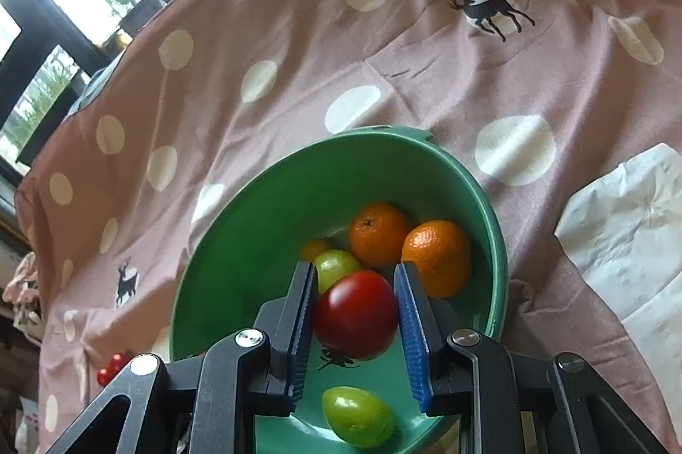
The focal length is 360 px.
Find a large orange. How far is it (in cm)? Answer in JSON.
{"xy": [436, 246], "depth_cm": 18.7}
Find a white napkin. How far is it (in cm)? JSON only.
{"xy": [650, 236], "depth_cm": 15.9}
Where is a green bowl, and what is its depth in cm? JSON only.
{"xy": [311, 194], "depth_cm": 25.1}
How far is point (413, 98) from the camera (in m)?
0.336
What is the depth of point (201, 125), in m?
0.478
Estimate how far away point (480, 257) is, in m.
0.186
